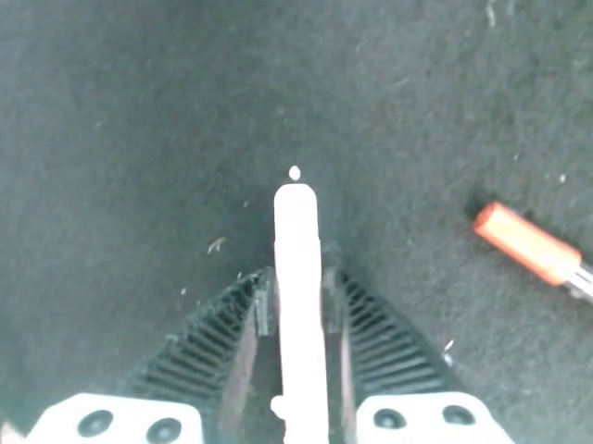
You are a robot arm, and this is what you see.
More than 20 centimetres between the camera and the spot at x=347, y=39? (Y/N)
N
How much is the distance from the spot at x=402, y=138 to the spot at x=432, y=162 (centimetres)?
1.1 centimetres
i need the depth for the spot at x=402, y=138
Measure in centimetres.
11.9 centimetres
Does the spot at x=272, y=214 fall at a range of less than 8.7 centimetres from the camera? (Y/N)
N
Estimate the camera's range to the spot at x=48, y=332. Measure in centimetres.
14.0 centimetres
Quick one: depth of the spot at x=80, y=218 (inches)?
5.3 inches
